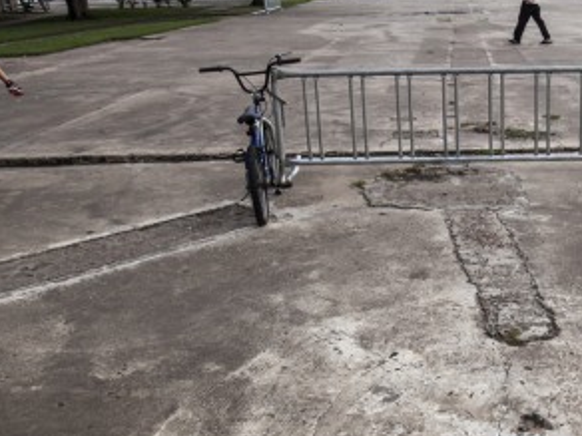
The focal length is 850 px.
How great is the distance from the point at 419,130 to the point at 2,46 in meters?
15.0

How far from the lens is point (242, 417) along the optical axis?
3791mm

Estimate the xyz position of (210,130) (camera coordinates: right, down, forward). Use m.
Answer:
(-0.90, -1.00, 10.32)

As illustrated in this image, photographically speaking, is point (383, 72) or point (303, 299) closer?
point (303, 299)

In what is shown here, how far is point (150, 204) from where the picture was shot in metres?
7.35

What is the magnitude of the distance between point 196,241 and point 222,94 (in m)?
7.18

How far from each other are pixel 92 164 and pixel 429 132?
3601 millimetres

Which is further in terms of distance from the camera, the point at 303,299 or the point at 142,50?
the point at 142,50

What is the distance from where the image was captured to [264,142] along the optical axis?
6616 mm

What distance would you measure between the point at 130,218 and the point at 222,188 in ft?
3.30

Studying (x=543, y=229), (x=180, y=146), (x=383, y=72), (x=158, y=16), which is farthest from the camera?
(x=158, y=16)

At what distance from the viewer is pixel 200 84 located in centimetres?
1435

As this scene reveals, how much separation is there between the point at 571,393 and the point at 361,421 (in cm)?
97

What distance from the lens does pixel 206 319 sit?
488 centimetres

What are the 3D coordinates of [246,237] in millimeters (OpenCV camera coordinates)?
(-306, 154, 6299)

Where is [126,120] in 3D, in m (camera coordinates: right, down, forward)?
(-1.99, -1.18, 11.18)

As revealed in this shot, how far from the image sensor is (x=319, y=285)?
17.3 ft

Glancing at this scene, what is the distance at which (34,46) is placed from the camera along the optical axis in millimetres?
21473

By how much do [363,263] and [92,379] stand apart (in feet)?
6.59

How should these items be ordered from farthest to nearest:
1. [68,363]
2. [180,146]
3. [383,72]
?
1. [180,146]
2. [383,72]
3. [68,363]

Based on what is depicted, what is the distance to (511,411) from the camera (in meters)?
3.60

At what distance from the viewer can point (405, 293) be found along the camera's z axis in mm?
5035

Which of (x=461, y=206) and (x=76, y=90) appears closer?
(x=461, y=206)
